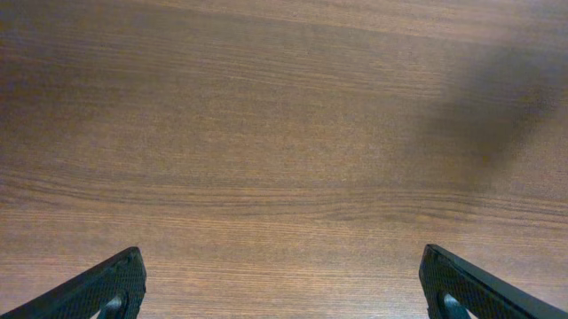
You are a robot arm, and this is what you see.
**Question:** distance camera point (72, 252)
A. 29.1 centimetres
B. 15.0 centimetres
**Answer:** A. 29.1 centimetres

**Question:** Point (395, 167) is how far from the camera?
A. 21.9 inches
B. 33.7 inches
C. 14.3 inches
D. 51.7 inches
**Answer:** C. 14.3 inches

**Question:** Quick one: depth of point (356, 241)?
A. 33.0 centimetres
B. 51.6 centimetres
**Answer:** A. 33.0 centimetres

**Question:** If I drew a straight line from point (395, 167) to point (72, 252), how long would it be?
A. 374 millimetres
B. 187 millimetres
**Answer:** A. 374 millimetres

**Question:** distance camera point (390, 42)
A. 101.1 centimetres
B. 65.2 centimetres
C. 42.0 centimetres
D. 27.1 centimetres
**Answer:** C. 42.0 centimetres

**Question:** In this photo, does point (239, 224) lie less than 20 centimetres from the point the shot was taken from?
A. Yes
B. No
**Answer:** B. No

